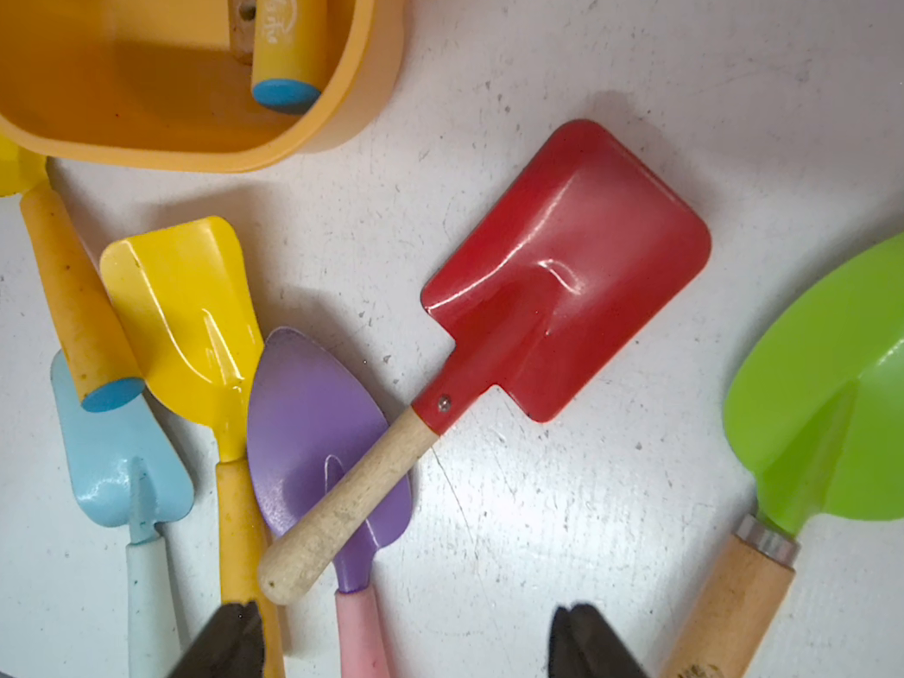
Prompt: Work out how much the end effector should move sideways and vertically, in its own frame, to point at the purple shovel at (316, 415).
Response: It's 4.5cm left and 5.9cm down in the gripper's frame.

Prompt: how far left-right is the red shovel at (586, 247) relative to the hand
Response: For the red shovel at (586, 247): 5.8cm right.

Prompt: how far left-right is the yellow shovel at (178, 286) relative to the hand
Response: For the yellow shovel at (178, 286): 10.8cm left.

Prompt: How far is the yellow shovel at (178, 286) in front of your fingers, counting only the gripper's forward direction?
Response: 17.1cm or so.

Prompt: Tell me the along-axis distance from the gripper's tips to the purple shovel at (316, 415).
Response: About 13.8cm.

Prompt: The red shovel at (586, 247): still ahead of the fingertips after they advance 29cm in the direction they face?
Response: No

